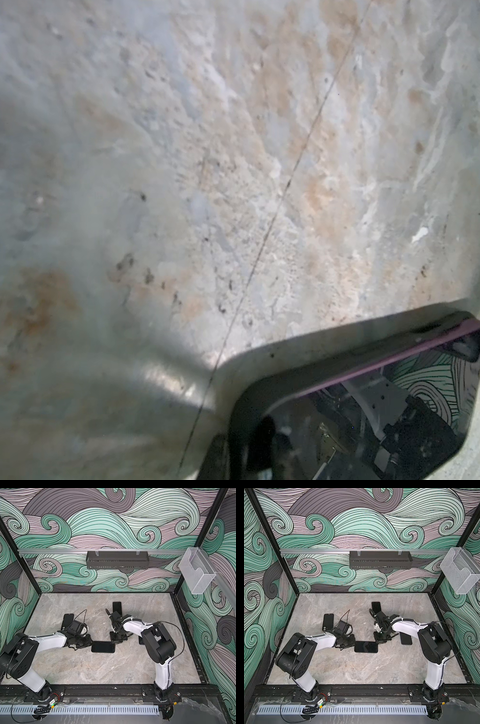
forward reach from the fingertips to the black phone case at 246,403: 0.008 meters.
left-right and up-down from the gripper axis to the black phone case at 246,403: 0.000 meters right; 0.010 meters up.
